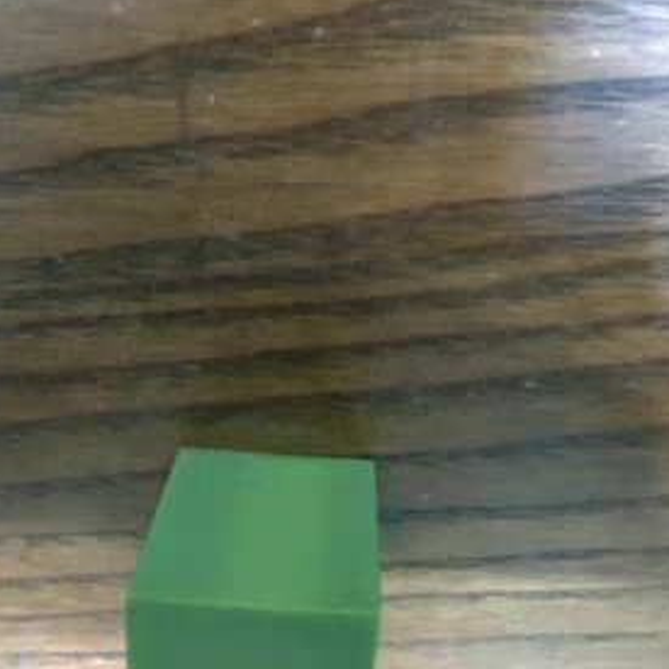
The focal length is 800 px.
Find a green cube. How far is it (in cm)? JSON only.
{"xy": [251, 597], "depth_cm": 8.0}
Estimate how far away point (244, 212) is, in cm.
9.3
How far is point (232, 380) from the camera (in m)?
0.100
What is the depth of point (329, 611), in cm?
7.9
